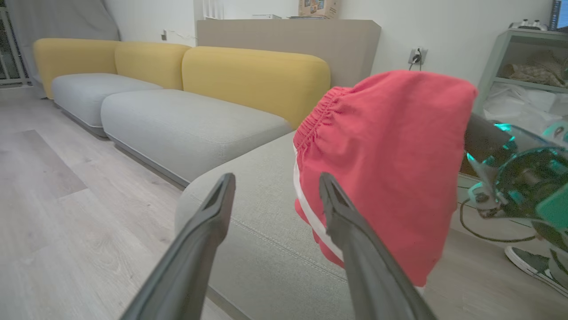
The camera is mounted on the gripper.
Is it the spot at x=107, y=143 or the spot at x=149, y=74 that's farther from the camera?
[1] the spot at x=149, y=74 [2] the spot at x=107, y=143
=> 1
So how far away from us is the spot at x=321, y=38 in this picture?
[1] 4.2 feet [2] 2.4 feet
=> 1
Estimate depth: the spot at x=82, y=89.
[1] 2.3 feet [2] 4.8 feet
=> 2
